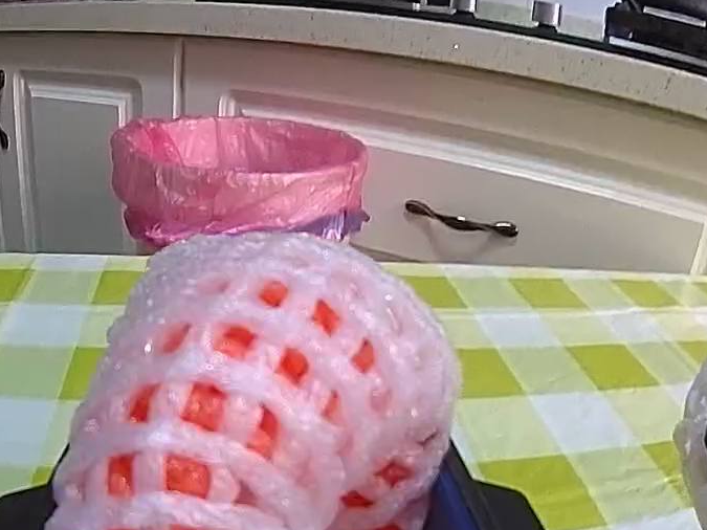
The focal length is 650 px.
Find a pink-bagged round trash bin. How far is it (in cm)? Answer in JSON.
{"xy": [202, 173], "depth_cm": 52.6}
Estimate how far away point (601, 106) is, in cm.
56.8
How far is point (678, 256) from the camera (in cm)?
58.3
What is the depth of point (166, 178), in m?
0.539
